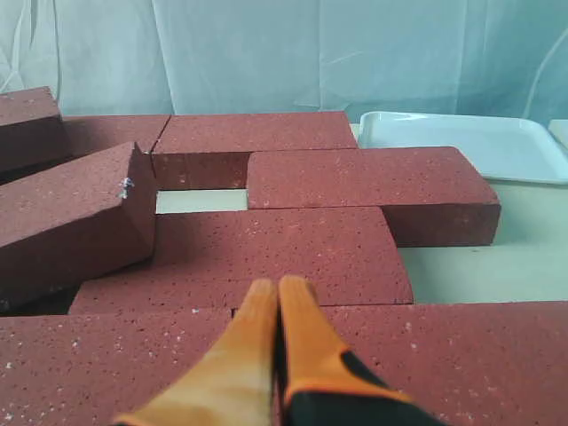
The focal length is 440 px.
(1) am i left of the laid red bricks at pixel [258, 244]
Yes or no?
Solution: no
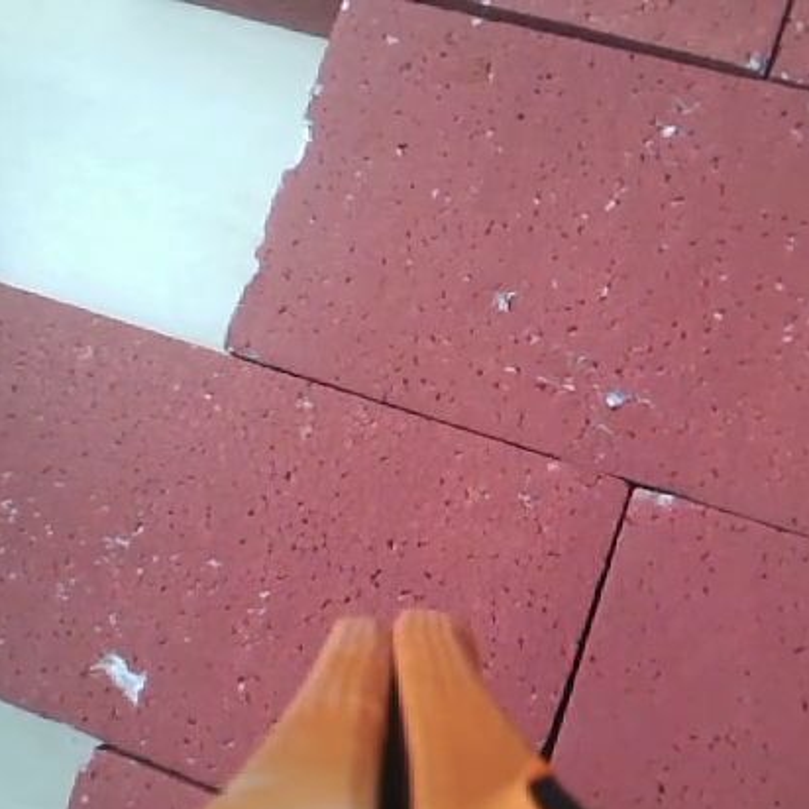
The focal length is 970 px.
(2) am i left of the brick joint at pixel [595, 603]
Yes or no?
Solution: yes
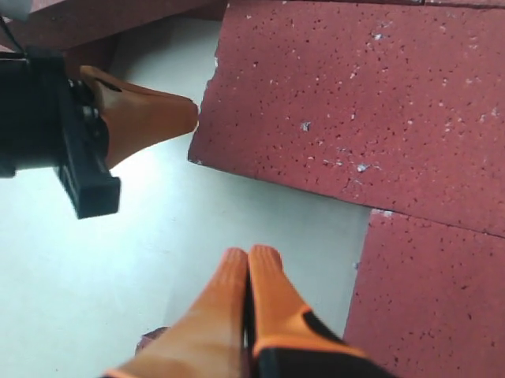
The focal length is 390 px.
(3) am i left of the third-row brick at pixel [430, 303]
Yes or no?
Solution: yes
